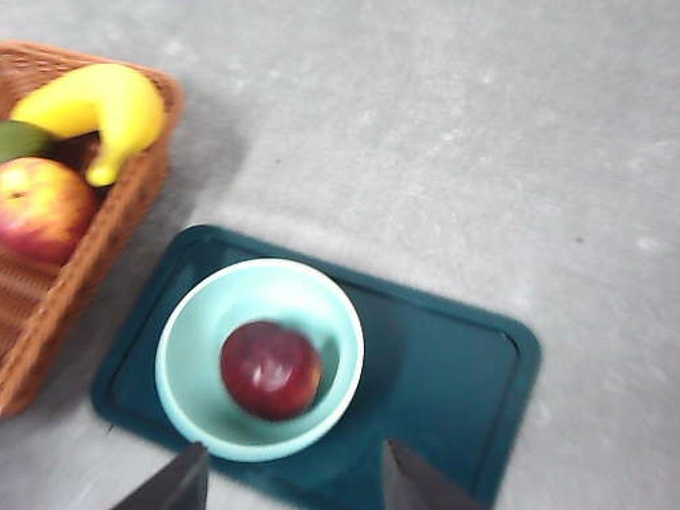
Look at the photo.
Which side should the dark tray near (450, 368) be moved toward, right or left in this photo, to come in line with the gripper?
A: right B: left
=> B
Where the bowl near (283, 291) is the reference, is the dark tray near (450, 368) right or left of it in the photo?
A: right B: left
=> A
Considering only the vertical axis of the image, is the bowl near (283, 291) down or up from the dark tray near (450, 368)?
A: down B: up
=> B
